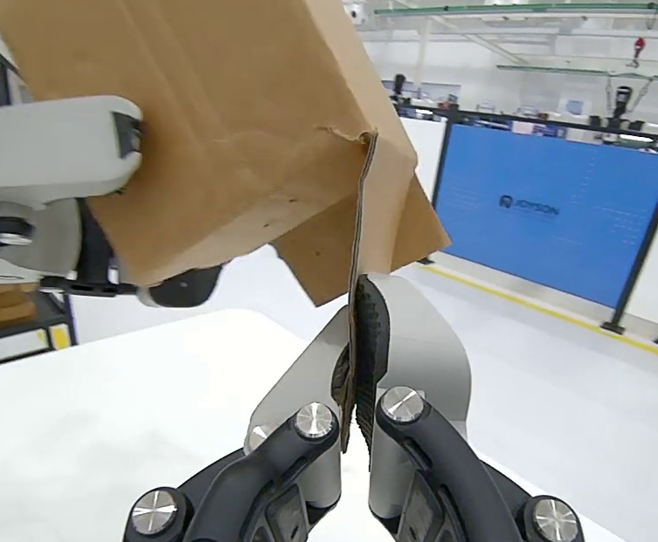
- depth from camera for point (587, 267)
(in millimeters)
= 2573
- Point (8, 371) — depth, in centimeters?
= 52.0
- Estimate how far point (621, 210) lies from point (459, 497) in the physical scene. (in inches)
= 113.7
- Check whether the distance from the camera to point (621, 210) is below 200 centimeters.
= No
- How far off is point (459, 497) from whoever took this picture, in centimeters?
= 6.6
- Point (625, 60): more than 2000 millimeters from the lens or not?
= Yes
